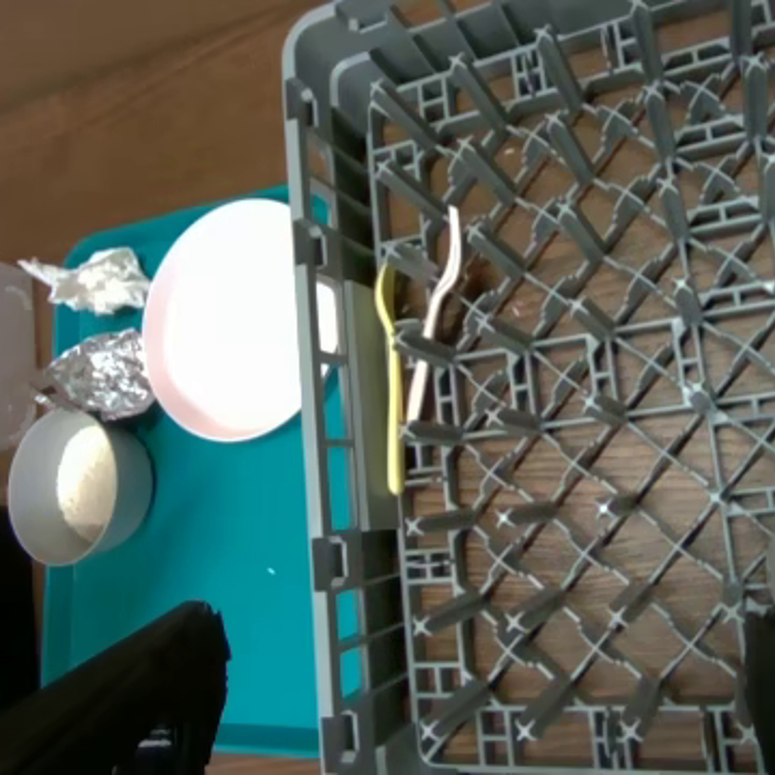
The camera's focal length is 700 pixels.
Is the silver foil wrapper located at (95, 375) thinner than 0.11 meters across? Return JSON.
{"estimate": true}
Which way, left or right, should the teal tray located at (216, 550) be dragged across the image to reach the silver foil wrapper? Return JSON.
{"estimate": "left"}
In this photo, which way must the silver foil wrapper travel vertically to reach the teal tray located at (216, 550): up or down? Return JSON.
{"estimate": "down"}
